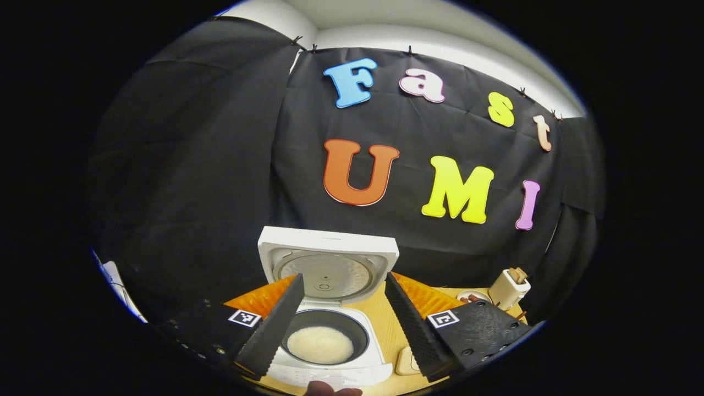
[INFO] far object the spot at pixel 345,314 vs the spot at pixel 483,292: the spot at pixel 483,292
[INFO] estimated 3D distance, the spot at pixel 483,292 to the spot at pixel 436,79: 114 cm
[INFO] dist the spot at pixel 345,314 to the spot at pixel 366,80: 94 cm
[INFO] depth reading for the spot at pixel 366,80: 61 cm
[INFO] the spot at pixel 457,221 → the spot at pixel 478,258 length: 26 cm
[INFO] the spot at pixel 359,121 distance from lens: 65 cm
